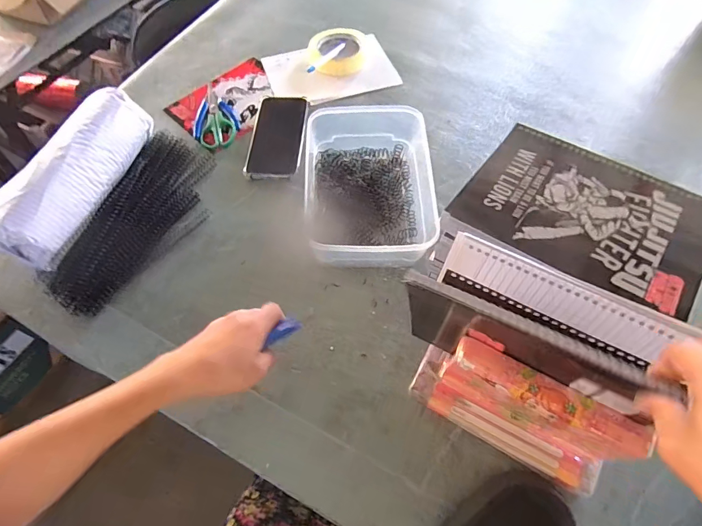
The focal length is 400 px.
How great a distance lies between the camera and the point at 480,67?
2.409 feet

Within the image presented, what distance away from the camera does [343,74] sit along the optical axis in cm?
72.8

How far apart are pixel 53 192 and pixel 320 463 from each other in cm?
44.6

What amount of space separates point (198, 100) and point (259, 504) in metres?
0.648

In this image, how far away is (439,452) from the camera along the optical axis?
407mm

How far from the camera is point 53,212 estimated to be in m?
0.462

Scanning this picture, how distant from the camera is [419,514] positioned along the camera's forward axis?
37.7 centimetres

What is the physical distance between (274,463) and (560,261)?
0.331 metres

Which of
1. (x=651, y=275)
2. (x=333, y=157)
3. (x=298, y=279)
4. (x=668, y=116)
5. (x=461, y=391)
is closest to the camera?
(x=651, y=275)

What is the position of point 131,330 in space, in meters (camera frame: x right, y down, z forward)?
(-0.269, 0.083, 0.464)

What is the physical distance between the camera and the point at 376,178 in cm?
57.5

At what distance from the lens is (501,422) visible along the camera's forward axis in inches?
15.83

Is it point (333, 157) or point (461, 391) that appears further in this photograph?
point (333, 157)

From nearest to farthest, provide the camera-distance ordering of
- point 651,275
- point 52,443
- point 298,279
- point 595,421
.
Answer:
point 52,443 < point 595,421 < point 651,275 < point 298,279

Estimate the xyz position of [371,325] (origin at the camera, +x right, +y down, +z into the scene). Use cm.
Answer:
(2.2, 7.5, 47.8)

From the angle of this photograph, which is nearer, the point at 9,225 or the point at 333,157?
the point at 9,225

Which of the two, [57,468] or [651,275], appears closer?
[57,468]

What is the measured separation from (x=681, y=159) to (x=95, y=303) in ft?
2.796

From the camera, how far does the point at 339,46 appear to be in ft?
2.446

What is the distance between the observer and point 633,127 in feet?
2.230

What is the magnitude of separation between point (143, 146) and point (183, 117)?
11.0 cm

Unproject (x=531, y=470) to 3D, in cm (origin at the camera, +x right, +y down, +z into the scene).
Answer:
(17.2, 20.0, 38.7)

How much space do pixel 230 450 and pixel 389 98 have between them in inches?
22.94
